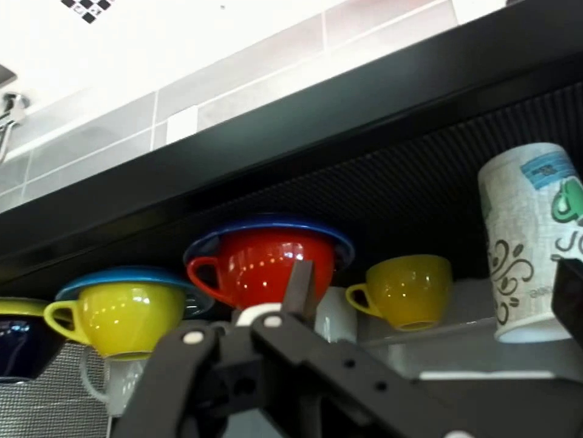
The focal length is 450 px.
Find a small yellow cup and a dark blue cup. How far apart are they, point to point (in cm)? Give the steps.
Small yellow cup: at (409, 289), depth ~ 44.4 cm
Dark blue cup: at (7, 346), depth ~ 43.4 cm
Gap in the image plane ~ 39.7 cm
Depth gap = 44.4 - 43.4 = 1.0 cm
Total distance = sqrt(gap in the image plane**2 + depth gap**2) = sqrt(39.7**2 + 1.0**2) = 39.7 cm
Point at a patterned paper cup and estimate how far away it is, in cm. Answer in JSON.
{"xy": [533, 243], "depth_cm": 25.3}
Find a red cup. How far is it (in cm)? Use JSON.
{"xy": [271, 264], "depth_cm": 32.3}
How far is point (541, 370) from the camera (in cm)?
46.8
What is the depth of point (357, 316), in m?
0.573
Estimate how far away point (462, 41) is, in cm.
24.5
